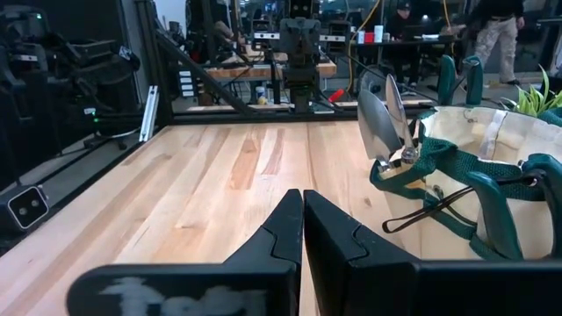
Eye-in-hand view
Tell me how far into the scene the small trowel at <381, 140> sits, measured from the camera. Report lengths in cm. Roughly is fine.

approx. 27 cm

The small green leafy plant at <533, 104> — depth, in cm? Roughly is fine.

approx. 29 cm

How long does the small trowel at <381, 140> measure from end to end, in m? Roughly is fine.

approx. 0.07 m

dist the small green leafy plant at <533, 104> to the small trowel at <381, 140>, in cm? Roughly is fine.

approx. 18 cm

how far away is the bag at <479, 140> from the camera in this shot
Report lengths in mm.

approx. 311 mm

